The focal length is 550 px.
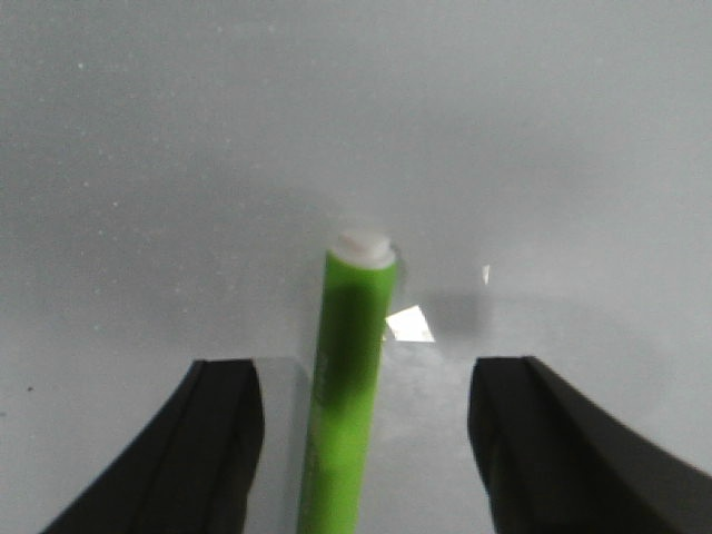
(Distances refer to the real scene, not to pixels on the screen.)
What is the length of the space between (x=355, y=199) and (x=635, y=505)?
82 millimetres

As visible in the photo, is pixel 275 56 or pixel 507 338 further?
pixel 507 338

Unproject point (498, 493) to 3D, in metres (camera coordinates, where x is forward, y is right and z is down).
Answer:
(0.089, 0.023, 0.038)

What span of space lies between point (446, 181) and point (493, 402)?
0.054 meters

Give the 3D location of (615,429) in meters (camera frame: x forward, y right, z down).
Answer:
(0.083, 0.039, 0.026)

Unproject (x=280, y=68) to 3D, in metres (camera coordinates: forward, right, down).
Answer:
(0.120, -0.016, -0.040)

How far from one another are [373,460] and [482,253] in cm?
6.5

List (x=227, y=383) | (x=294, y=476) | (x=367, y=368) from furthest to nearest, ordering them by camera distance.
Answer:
(x=294, y=476) → (x=367, y=368) → (x=227, y=383)

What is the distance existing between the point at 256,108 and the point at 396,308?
2.30 inches

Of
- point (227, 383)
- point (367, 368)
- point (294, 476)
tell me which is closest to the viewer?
point (227, 383)

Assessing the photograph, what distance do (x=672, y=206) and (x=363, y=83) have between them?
0.263 feet

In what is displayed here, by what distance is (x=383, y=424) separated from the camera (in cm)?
14.8

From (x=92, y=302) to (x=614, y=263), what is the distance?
0.128m

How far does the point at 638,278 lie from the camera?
0.139 m

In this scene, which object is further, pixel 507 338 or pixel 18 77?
pixel 507 338

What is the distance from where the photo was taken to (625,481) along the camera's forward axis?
2.82 inches

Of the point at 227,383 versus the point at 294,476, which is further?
the point at 294,476

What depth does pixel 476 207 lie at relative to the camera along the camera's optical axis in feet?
0.430

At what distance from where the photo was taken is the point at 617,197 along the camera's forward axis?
13.2 cm

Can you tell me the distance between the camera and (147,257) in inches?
5.13

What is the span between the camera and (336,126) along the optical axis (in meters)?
0.124

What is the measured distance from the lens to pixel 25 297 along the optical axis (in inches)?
5.18

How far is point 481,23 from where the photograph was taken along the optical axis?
0.119 metres
